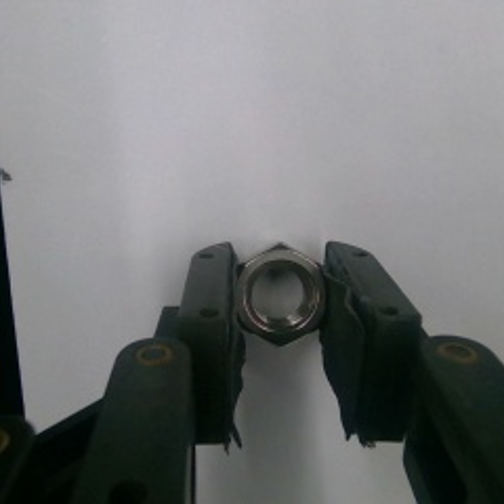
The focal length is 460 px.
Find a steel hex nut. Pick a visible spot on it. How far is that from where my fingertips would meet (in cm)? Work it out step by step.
Where the fingertips would meet: pixel (276, 278), depth ≈ 11.2 cm
Steel hex nut: pixel (280, 330), depth ≈ 8.5 cm
Forward = object depth − fingertip depth = 8.5 − 11.2 = -2.7 cm
Right of the fingertips ≈ -0.1 cm
Down from the fingertips ≈ 0.8 cm
Total distance = √(forward² + right² + down²) = √((-2.7)² + (-0.1)² + 0.8²) = 2.8 cm
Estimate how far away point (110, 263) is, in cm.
11.2
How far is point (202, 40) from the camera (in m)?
0.111
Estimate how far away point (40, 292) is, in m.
0.112
